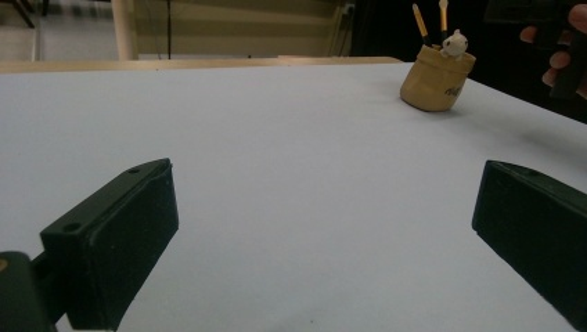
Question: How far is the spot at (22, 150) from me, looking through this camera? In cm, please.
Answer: 21.0 cm.

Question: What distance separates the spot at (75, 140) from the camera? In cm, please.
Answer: Approximately 23.0 cm.

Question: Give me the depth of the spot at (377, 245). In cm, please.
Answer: Close to 20.0 cm.

